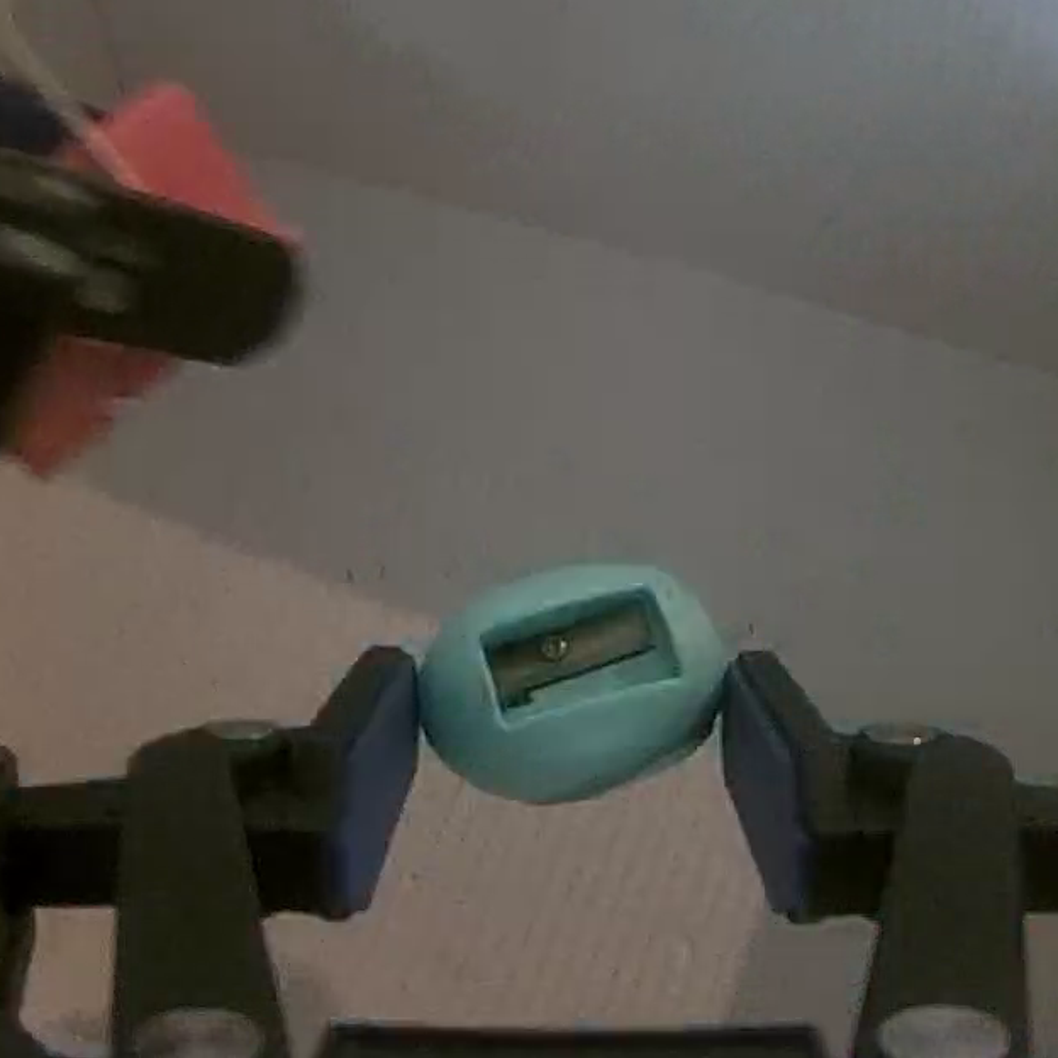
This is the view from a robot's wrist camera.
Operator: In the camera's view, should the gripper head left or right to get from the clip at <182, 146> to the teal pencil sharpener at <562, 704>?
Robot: right
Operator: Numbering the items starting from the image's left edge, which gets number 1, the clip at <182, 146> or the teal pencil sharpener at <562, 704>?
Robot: the clip
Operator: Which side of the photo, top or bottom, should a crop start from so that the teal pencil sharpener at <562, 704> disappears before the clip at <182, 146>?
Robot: bottom
